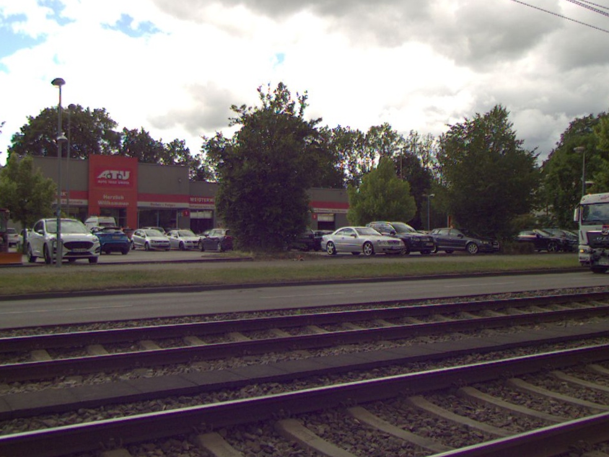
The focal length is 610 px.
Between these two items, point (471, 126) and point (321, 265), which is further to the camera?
point (471, 126)

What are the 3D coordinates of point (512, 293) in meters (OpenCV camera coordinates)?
(4.22, 1.27, 13.03)

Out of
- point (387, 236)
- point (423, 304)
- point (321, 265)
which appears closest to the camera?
point (423, 304)

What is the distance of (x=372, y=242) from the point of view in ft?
95.2

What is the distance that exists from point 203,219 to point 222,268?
200 ft

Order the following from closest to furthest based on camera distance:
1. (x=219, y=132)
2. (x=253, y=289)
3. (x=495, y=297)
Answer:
1. (x=495, y=297)
2. (x=253, y=289)
3. (x=219, y=132)

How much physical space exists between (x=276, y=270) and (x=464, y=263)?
8425 millimetres

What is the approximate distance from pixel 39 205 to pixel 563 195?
40174mm

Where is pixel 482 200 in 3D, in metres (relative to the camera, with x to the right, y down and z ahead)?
(9.95, -1.54, 35.56)

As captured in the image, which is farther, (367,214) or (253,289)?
(367,214)

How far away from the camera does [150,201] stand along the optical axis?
2480 inches

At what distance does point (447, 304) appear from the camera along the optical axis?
11045 mm

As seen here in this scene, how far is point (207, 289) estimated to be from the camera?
14901 mm

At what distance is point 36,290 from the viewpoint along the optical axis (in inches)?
548

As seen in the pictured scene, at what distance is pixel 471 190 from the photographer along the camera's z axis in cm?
3674

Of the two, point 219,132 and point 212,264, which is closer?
point 212,264

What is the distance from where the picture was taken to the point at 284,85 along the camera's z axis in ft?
88.6

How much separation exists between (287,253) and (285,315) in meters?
16.5

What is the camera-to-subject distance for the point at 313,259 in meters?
22.3

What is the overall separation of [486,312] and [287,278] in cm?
817

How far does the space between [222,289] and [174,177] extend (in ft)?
170

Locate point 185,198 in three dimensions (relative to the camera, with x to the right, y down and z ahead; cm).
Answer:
(-1299, -308, 6535)

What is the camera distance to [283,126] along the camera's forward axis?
27061 mm
